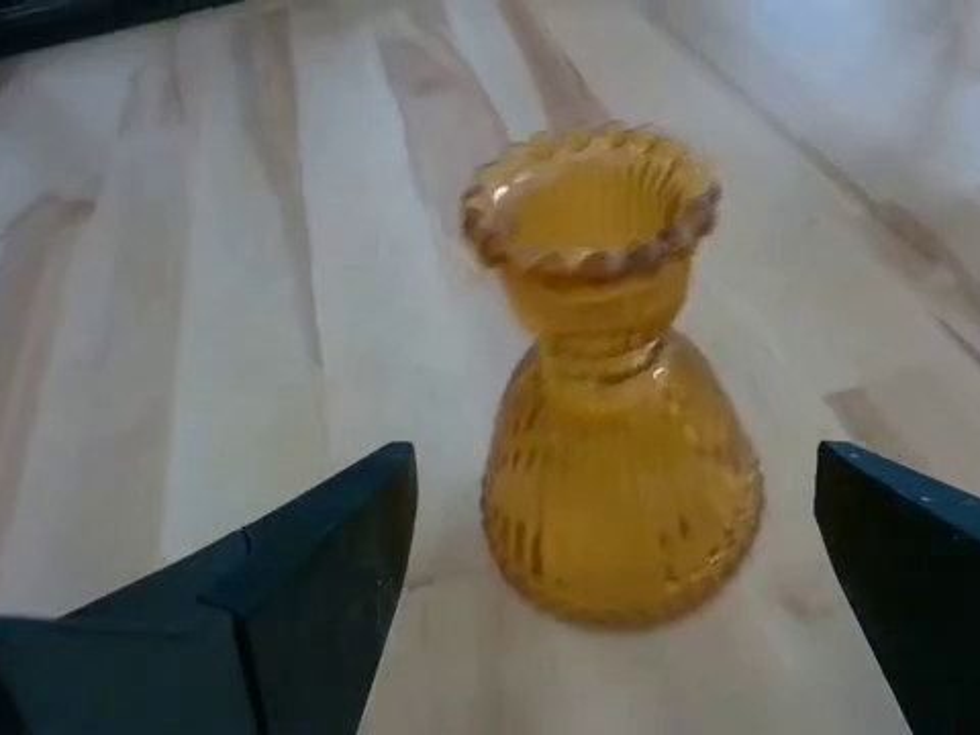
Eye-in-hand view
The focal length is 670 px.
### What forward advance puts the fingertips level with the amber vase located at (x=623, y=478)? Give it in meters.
The gripper's remaining advance to be level with the amber vase located at (x=623, y=478) is 0.020m.

